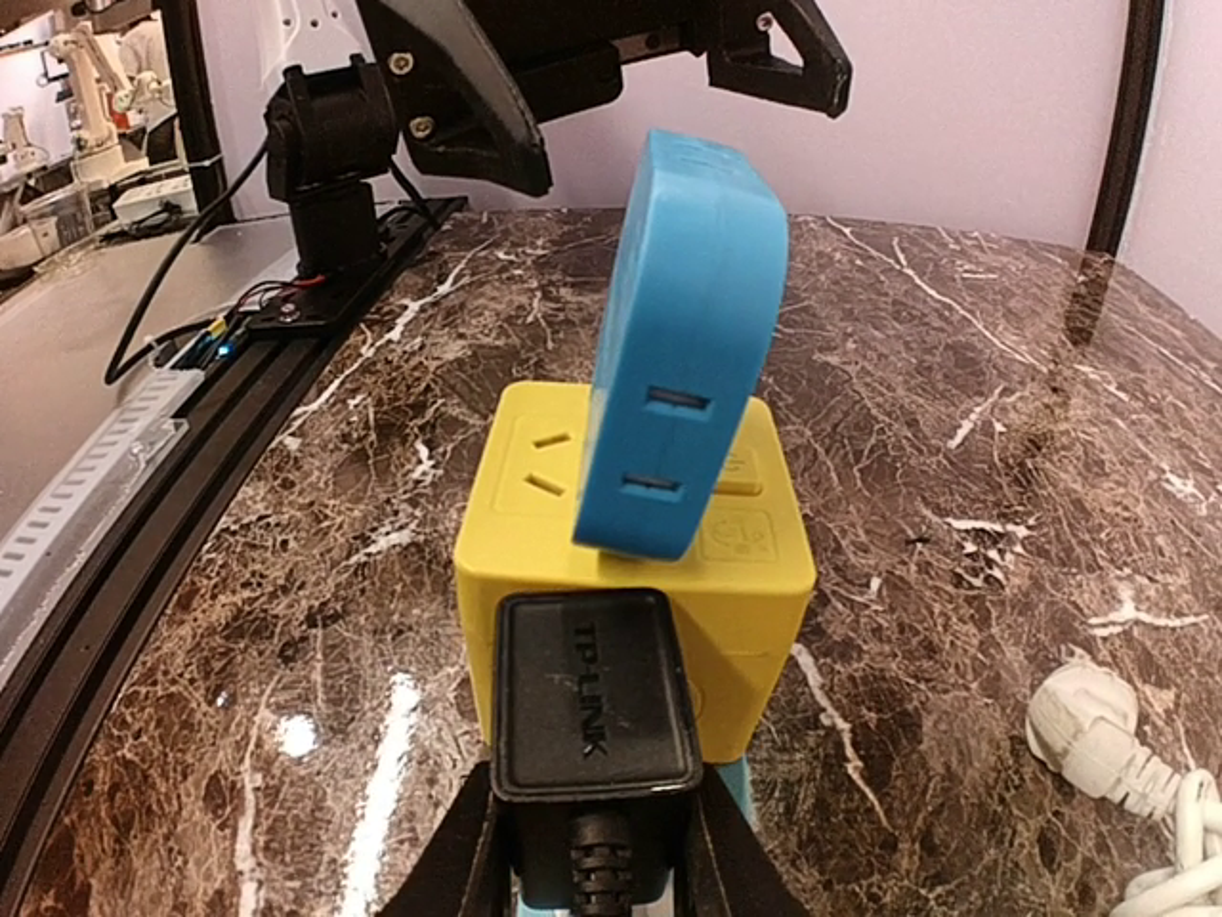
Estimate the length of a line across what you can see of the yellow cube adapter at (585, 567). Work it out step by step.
Actual span ≈ 5.7 cm
Edges: (454, 556), (812, 587)
Apparent span = √((812 − 454)² + (587 − 556)²) = 359 px
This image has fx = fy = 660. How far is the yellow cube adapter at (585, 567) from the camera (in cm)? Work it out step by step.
Distance = focal length × actual span ÷ apparent span = 660 × 5.7 ÷ 359 = 10.5 cm
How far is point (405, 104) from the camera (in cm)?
15.6
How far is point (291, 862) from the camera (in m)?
0.137
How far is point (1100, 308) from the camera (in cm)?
41.4
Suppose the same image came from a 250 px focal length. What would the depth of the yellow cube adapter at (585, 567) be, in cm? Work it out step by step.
Distance = focal length × actual span ÷ apparent span = 250 × 5.7 ÷ 359 = 4.0 cm
